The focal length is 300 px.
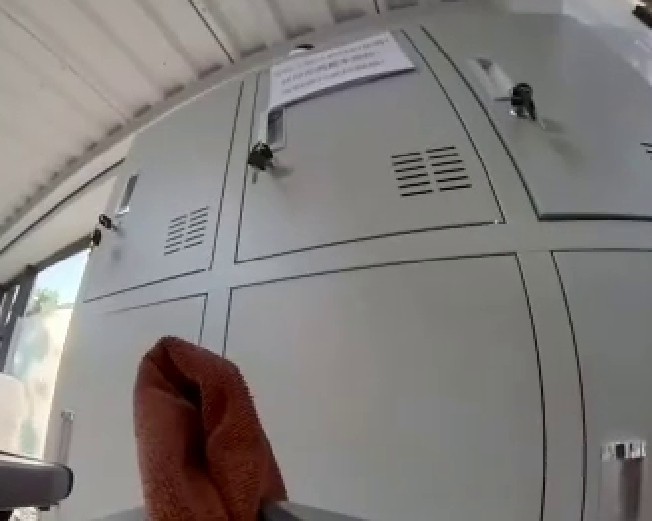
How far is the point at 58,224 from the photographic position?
1.769 m

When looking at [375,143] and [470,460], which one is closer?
[470,460]

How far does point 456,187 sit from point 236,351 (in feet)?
0.852

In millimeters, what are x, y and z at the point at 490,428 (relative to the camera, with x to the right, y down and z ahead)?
(122, 106, 187)

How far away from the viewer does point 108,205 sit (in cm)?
49.2

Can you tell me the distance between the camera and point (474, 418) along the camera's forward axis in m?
0.193

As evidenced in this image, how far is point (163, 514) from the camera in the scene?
0.173ft

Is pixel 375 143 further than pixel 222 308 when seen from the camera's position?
Yes

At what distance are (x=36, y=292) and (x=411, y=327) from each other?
3.198 meters

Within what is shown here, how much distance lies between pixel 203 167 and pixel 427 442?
444mm

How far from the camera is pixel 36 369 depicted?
4.754 ft

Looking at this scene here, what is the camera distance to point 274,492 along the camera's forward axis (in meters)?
0.083

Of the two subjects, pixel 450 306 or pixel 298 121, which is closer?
pixel 450 306

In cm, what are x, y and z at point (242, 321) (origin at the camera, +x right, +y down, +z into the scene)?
(-7.8, 5.7, 27.6)

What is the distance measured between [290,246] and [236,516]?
0.852 ft

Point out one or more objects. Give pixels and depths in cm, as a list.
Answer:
- door (387, 377): 22.1 cm
- cloth (201, 518): 5.7 cm

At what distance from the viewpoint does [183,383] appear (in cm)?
9.4

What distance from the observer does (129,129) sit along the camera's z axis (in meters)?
1.532
